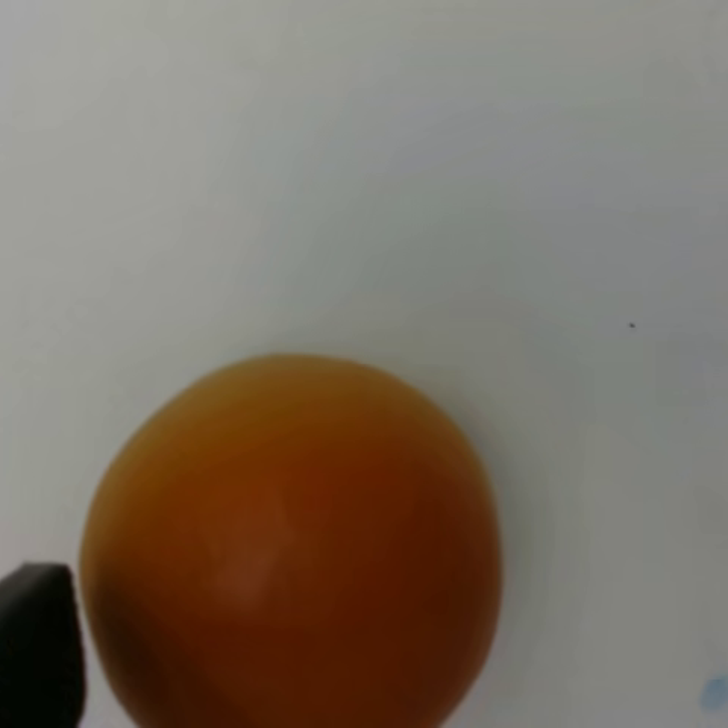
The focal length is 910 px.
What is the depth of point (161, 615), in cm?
11.9
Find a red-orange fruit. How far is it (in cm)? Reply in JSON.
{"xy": [291, 537], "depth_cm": 11.8}
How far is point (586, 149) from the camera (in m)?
0.163
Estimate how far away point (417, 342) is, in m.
0.168
